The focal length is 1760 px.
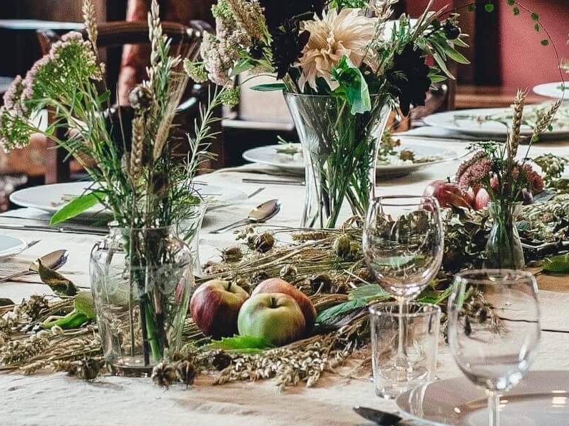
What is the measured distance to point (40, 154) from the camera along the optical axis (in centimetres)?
519

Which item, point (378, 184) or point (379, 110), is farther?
point (378, 184)

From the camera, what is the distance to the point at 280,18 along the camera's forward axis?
2.02 metres

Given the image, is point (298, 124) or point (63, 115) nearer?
point (63, 115)

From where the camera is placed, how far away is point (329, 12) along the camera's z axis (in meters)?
2.04

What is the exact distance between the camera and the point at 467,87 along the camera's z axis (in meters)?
6.19

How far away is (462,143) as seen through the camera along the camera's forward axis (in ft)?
9.85

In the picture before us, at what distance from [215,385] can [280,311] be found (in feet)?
0.53

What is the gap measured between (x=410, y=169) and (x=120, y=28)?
3.46 feet

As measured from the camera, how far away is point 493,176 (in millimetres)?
2009

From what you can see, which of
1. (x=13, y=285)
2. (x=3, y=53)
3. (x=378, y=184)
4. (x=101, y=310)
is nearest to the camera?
(x=101, y=310)

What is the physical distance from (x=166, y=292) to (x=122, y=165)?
0.41ft

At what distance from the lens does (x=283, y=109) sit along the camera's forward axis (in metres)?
5.25

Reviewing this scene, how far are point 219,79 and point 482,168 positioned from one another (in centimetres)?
33

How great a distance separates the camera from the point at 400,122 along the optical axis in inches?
135

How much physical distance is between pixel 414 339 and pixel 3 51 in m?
4.94

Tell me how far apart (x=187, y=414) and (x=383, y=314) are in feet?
0.64

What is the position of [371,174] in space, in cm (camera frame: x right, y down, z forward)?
(10, -5, 209)

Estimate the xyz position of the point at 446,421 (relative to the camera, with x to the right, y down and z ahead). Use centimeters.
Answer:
(13, 16, 140)

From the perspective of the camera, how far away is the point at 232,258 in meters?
2.00

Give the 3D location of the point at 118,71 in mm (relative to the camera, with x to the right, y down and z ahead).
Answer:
(-613, -521, 6471)

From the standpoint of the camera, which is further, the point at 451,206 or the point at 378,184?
the point at 378,184

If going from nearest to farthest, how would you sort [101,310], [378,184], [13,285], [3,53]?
[101,310] < [13,285] < [378,184] < [3,53]
